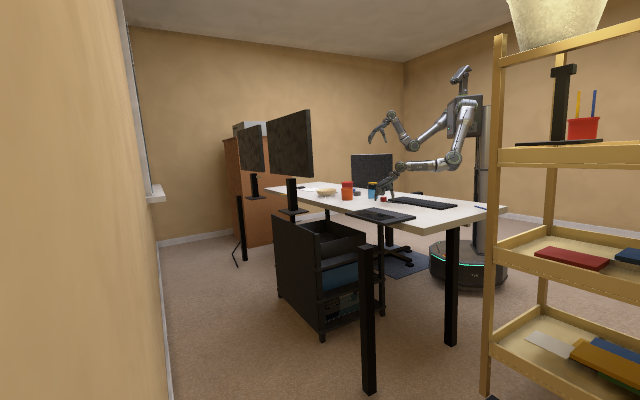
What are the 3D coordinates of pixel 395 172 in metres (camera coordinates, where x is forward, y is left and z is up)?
(1.927, -0.501, 0.182)

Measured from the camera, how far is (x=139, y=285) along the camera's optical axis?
2.628 ft

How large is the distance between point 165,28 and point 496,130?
156.50 inches

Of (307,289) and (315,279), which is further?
(307,289)

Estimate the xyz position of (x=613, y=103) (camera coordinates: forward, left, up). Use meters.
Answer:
(3.157, -3.188, 1.048)

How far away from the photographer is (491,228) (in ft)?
3.619

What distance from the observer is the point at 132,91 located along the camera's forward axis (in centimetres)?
239.7

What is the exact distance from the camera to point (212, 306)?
2.251 meters

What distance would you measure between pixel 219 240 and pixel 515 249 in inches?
140.14

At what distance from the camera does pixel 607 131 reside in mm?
3227

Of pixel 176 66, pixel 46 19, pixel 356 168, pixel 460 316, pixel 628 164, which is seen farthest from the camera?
pixel 176 66

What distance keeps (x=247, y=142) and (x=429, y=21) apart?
3021 millimetres

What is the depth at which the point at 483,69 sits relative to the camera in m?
4.287

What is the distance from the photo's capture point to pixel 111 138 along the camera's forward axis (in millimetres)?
679

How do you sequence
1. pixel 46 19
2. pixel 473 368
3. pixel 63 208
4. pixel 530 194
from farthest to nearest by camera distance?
1. pixel 530 194
2. pixel 473 368
3. pixel 46 19
4. pixel 63 208

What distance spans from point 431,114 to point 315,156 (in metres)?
2.228

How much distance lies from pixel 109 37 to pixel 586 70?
14.786 ft

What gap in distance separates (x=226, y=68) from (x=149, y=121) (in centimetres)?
123.2

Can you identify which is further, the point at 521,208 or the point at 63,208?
the point at 521,208

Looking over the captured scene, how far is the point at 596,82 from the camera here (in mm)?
3251

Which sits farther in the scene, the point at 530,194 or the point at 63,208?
the point at 530,194

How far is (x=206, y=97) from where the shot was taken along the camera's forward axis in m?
3.893

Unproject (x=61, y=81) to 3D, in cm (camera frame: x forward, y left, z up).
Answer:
(30.9, 27.5, 12.6)
